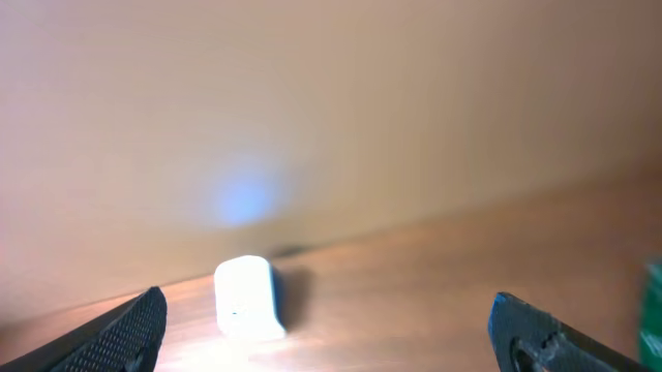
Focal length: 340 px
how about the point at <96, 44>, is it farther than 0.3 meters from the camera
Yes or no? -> yes
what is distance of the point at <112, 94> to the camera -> 0.404 meters
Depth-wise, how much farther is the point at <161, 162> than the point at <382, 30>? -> 0.137 meters
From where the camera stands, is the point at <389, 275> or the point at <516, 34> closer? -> the point at <516, 34>
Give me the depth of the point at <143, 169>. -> 0.499 meters
